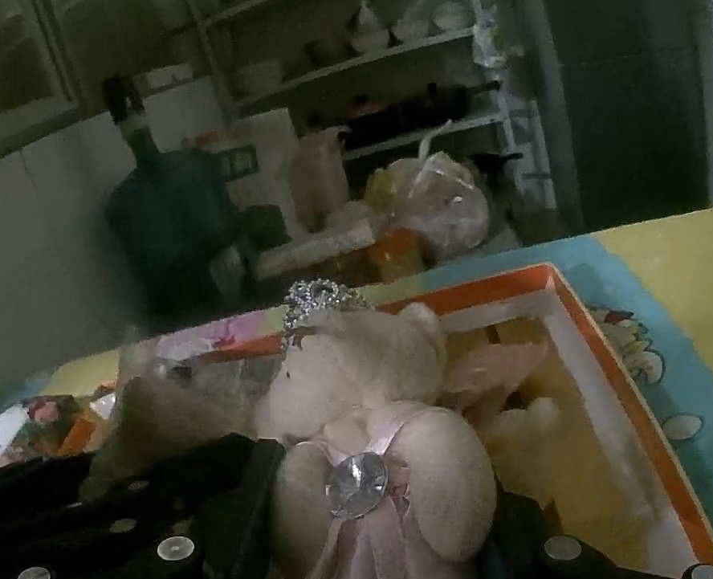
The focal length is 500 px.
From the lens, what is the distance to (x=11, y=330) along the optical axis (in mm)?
648

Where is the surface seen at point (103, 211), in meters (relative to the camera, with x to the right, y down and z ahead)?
(-0.543, -0.174, 0.963)

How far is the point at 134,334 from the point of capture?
3.185 feet

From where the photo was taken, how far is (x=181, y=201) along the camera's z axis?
931 millimetres

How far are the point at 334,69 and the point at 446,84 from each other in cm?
50.6

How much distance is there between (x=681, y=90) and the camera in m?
1.469

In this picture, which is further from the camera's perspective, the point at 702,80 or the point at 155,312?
the point at 702,80

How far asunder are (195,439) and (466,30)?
180.0cm

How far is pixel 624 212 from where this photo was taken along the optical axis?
5.631 feet

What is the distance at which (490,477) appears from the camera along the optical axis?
0.088 meters

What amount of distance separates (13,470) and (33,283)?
2.348 feet

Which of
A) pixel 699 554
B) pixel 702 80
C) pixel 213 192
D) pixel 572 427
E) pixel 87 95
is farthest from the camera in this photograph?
pixel 702 80

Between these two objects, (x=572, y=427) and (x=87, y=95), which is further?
(x=87, y=95)

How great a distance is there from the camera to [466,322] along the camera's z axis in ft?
0.892

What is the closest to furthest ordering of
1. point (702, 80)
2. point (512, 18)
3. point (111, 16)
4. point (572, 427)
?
1. point (572, 427)
2. point (111, 16)
3. point (702, 80)
4. point (512, 18)

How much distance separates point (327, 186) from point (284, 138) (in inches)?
8.05

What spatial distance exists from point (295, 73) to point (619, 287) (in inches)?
73.52

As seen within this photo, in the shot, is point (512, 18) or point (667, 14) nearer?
point (667, 14)

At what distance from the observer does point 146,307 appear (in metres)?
1.036

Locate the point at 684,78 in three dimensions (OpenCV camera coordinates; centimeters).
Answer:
(121.6, -82.5, 144.5)

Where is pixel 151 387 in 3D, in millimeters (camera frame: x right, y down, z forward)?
(-72, 33, 160)

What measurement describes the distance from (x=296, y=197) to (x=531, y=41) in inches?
44.31

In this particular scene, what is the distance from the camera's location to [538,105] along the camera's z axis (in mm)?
1857
